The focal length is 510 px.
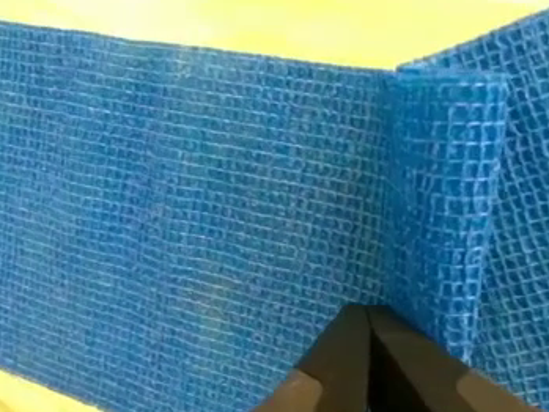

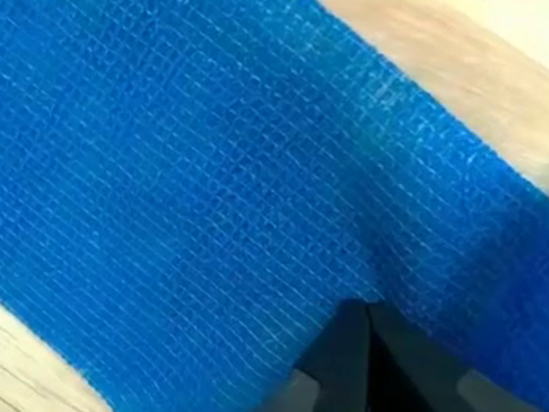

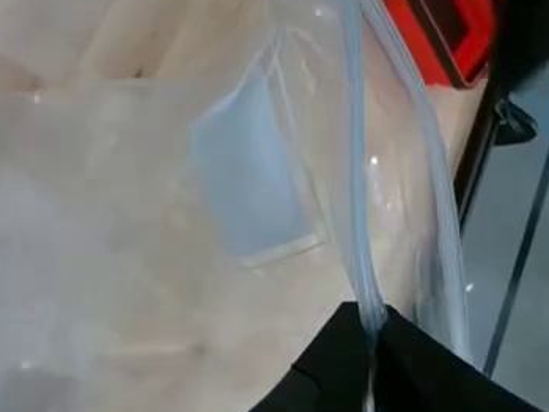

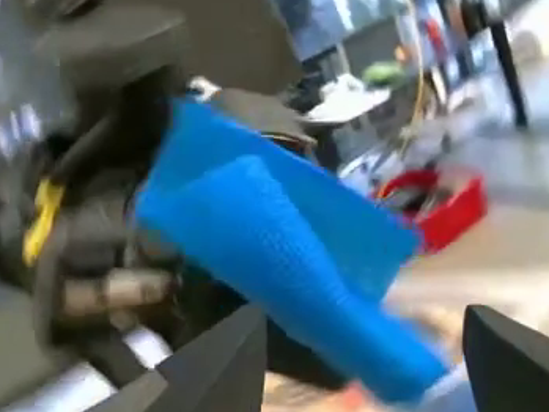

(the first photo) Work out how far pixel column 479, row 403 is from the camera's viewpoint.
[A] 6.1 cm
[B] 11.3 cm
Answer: [A]
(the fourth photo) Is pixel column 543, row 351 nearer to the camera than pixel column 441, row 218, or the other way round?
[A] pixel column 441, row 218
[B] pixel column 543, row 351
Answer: [B]
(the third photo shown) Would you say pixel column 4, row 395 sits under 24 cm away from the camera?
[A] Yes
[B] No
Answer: [B]
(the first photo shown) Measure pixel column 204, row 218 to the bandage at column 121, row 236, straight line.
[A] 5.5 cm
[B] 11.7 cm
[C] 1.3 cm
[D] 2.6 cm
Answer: [D]
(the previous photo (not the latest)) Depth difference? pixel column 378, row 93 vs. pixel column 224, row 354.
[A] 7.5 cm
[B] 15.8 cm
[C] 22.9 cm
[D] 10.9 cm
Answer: [A]
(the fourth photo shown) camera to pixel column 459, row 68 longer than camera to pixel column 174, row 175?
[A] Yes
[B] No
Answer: [A]
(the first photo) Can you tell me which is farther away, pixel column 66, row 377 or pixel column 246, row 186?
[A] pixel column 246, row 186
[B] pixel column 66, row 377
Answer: [B]
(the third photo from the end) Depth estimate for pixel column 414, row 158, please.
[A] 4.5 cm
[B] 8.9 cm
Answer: [B]
